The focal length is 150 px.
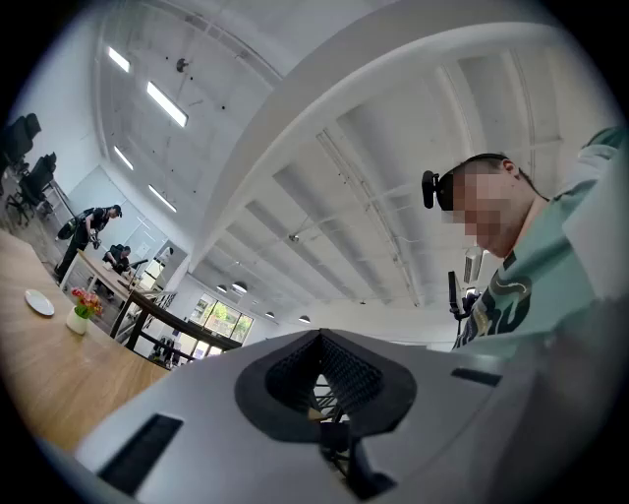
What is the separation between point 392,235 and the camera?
260.3cm

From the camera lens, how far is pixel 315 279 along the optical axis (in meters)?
5.60

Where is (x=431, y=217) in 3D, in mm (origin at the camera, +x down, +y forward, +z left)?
(-635, 2121, -1933)

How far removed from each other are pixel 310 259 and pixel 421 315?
4285 mm

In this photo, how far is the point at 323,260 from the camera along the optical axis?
180.83 inches

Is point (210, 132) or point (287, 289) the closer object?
point (210, 132)

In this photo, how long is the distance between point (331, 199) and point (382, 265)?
2194 mm

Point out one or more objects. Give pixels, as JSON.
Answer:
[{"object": "plate", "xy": [40, 304]}]

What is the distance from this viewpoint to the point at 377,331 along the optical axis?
5.02 m

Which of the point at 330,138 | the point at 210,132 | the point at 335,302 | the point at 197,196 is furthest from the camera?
the point at 335,302

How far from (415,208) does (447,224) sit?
0.71 meters

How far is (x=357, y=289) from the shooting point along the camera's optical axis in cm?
544.5

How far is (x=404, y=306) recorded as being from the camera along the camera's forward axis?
4.79 meters

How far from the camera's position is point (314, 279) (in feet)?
18.52

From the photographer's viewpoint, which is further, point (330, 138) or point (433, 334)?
point (433, 334)

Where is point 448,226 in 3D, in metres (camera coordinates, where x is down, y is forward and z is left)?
(-0.489, 2.112, -2.316)

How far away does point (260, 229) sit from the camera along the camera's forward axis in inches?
166.24

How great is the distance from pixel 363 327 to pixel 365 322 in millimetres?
212
